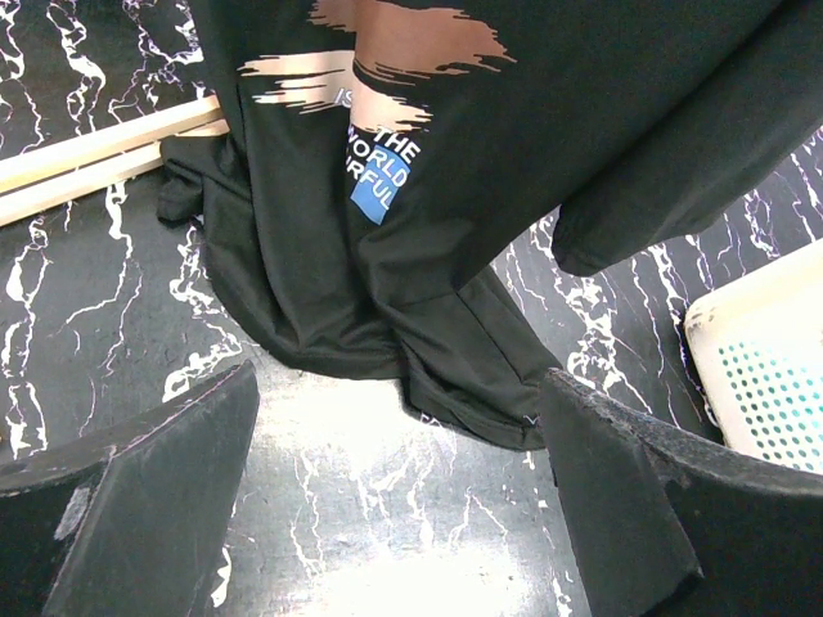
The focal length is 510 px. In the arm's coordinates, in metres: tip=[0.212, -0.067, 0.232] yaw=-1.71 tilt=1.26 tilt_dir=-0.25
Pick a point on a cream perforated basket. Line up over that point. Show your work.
Cream perforated basket: pixel (755, 330)
Going straight down, the gripper lands at: (298, 450)
Offset right in the image ~ 0.349 m
Offset up in the image ~ 0.097 m
Image right, in the arm's axes = (cos(yaw), sin(yaw)) = (cos(-1.71), sin(-1.71)) = (-0.139, -0.990)
Image up, in the arm's axes = (-sin(yaw), cos(yaw)) = (0.990, -0.139)
Move = offset right * image right + offset up * image up = 0.349 * (-0.139, -0.990) + 0.097 * (0.990, -0.139) = (0.048, -0.359) m
Goal = tip + move = (0.212, -0.067) + (0.048, -0.359) = (0.260, -0.426) m
Distance to move = sqrt(0.048**2 + (-0.359)**2) = 0.362 m
Lined up to begin with (within 0.02 m)? 0.362 >= 0.02, so no
